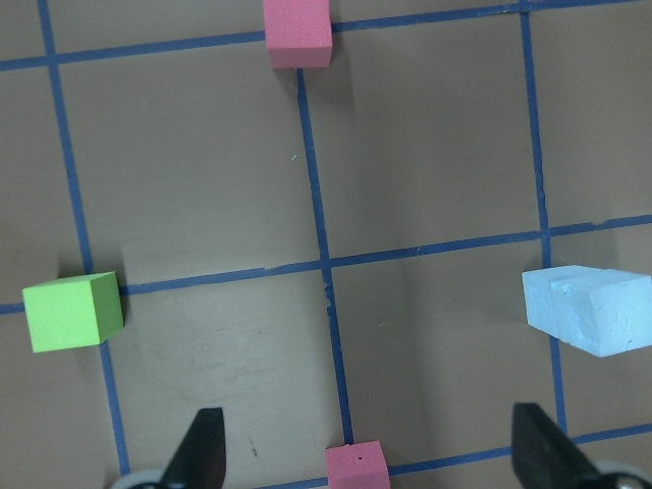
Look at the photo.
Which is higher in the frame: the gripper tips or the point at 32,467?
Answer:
In the frame, the gripper tips appear higher than the point at 32,467.
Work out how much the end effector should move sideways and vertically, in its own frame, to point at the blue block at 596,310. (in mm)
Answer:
Shift 219 millimeters to the right and 27 millimeters down.
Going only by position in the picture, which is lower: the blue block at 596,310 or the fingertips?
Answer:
The fingertips are lower in the picture.
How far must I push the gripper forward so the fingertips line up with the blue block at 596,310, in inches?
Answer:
Approx. 9.9 inches.
